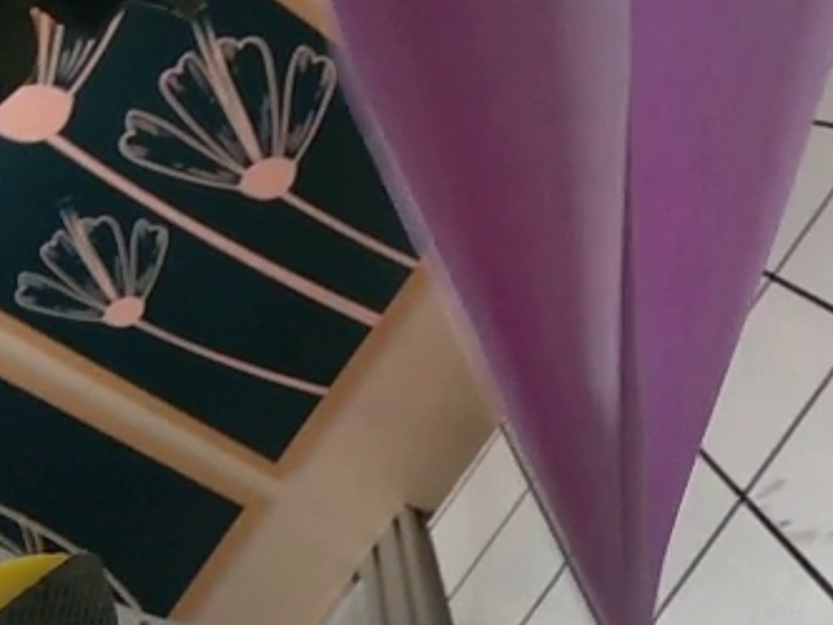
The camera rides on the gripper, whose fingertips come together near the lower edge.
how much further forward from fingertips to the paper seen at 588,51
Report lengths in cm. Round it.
3 centimeters
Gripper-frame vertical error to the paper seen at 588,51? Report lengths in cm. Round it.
up by 4 centimeters
